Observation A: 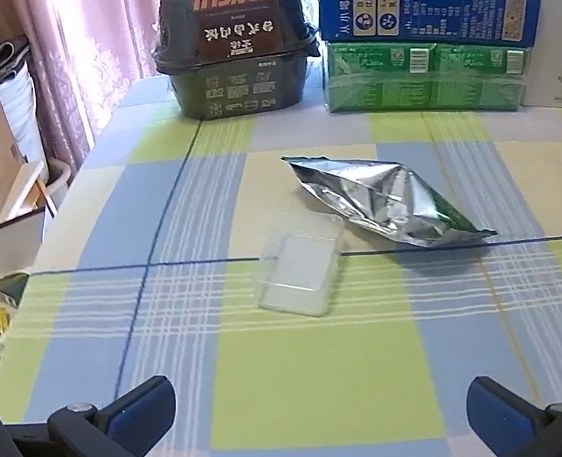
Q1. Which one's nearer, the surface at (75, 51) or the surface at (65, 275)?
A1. The closer one is the surface at (65, 275).

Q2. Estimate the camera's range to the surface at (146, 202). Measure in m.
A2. About 0.468 metres.

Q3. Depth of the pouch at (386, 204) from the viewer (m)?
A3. Its depth is about 0.380 metres.

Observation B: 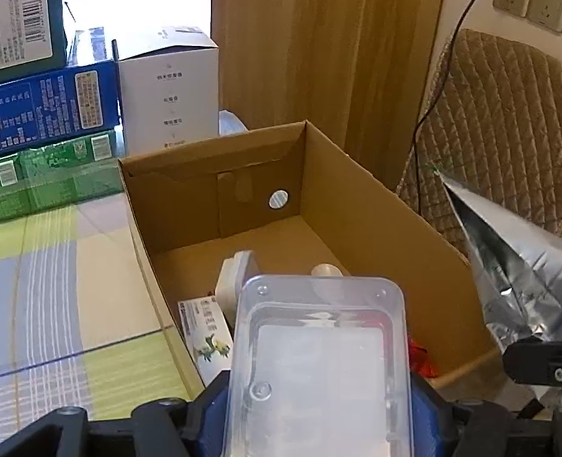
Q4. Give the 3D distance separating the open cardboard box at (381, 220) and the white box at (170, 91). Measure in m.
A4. Approximately 0.331 metres.

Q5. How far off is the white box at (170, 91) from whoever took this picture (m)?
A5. Depth: 0.574 metres.

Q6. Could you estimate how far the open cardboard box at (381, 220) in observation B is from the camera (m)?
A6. 0.417 metres from the camera.

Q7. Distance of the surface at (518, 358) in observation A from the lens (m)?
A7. About 0.286 metres from the camera.

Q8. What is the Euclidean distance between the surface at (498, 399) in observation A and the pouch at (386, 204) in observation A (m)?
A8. 0.283 metres or so.

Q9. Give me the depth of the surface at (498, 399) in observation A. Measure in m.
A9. About 0.106 metres.

